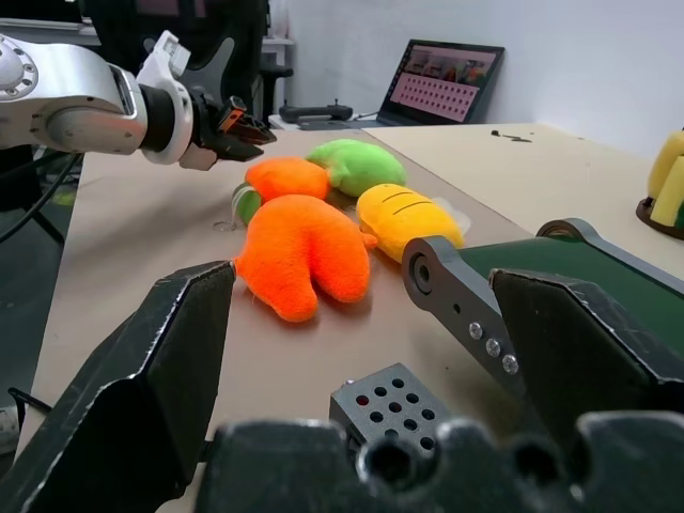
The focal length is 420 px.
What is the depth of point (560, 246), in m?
0.254
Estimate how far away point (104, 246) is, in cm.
33.1
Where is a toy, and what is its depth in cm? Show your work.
Position in the image: (286, 177)
Endpoints: (233, 199), (323, 170)
Size in pixels = √((323 − 233)² + (199 − 170)²) = 95 px
True size ≈ 9.2 cm
Distance from the camera = focal length × true size / size in pixels = 420 × 9.2 / 95 = 40.7 cm
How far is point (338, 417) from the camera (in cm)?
18.7
